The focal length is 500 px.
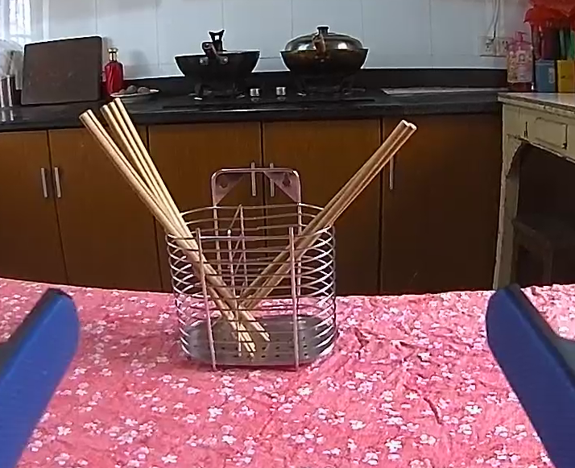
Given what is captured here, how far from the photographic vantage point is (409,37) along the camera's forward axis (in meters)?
1.90

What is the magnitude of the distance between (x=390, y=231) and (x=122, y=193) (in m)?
0.89

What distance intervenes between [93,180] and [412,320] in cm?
135.3

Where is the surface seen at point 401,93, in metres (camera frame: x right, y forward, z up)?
(0.430, 1.772, 0.518)

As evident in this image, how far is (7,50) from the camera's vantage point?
194.0cm

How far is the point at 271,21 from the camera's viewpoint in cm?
190.3

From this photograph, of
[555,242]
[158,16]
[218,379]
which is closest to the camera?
[218,379]

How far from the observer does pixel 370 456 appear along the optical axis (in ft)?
1.06

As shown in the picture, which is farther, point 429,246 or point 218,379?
point 429,246

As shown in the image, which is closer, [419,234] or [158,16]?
[419,234]

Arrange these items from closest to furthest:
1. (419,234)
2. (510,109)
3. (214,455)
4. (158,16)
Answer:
(214,455)
(510,109)
(419,234)
(158,16)

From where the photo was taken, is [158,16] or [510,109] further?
[158,16]

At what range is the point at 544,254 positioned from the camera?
3.832ft

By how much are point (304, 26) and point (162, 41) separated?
610mm

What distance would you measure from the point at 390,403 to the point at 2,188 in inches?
66.70

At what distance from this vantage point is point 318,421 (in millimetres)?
365

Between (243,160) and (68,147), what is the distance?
60.9 cm

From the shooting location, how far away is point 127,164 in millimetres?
399

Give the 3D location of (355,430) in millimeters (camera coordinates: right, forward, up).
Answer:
(51, 352, -150)

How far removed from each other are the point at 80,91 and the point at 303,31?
999 millimetres

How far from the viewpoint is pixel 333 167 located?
1.53m

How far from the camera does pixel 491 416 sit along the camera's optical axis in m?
0.35

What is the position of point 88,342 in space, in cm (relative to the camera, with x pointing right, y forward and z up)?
(-20.0, 46.9, -11.6)
